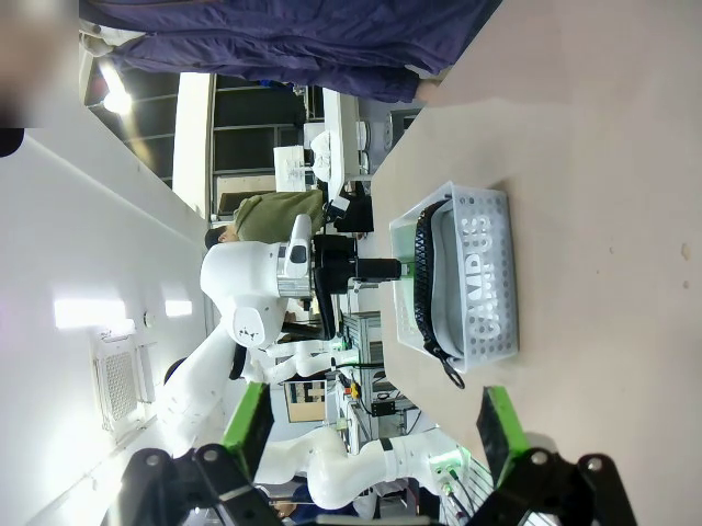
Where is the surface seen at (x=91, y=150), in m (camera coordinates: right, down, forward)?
(-1.929, -0.892, 2.401)

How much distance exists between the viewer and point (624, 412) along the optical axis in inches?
10.02

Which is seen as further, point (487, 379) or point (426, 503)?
point (426, 503)

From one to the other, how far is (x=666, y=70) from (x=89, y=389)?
10.051 ft

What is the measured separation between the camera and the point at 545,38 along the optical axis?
0.311 m

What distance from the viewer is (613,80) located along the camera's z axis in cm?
23.9

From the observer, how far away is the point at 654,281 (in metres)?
0.229

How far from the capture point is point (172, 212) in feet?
14.206

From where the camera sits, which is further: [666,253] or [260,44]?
[260,44]

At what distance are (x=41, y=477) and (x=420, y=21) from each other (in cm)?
258.2

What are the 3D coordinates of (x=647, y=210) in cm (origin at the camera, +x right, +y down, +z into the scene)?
(21.6, -4.4, 23.0)

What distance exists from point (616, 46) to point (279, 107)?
19.502 ft

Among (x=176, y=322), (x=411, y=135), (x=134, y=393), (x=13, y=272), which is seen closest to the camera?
(x=411, y=135)

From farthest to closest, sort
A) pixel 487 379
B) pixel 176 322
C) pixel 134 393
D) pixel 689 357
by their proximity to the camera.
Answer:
1. pixel 176 322
2. pixel 134 393
3. pixel 487 379
4. pixel 689 357

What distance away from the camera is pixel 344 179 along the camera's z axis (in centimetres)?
175.1

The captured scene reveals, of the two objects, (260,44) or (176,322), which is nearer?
(260,44)

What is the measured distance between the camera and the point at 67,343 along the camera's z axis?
6.782 ft

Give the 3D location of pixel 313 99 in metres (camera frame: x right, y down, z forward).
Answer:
(-0.577, -2.559, 5.507)

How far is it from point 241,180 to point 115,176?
2915 millimetres

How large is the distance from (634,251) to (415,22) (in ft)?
1.416

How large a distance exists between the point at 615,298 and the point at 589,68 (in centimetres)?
19.5

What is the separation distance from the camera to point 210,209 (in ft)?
17.877

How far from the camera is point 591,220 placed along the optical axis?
11.65 inches
